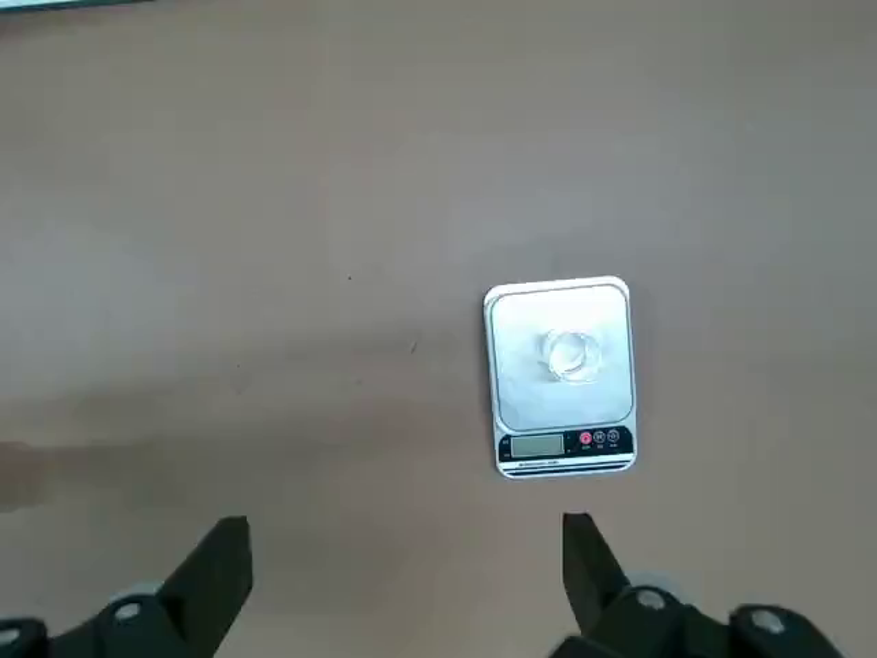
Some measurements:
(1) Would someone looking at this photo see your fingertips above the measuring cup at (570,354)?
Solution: No.
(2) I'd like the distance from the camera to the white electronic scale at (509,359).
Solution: Around 532 mm.
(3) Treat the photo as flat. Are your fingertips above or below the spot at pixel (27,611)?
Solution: Above.
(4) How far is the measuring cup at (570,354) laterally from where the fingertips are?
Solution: Right: 136 mm.
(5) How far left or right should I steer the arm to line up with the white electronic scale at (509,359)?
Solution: Right: 76 mm.
